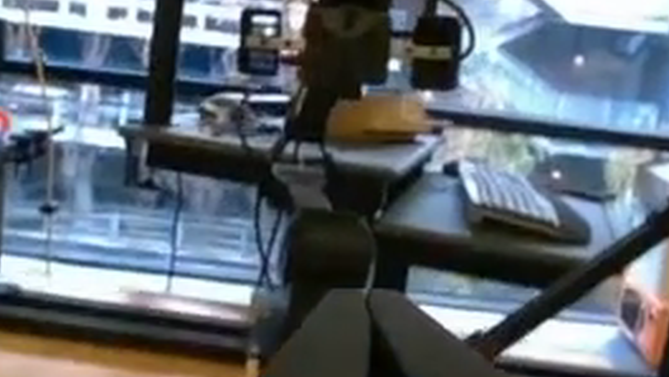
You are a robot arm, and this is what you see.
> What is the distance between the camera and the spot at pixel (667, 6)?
It's 289.1 centimeters away.
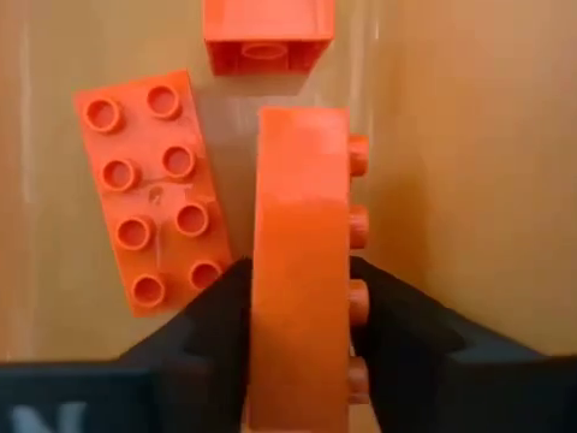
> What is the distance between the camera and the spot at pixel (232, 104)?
It's 12.3 centimeters away.
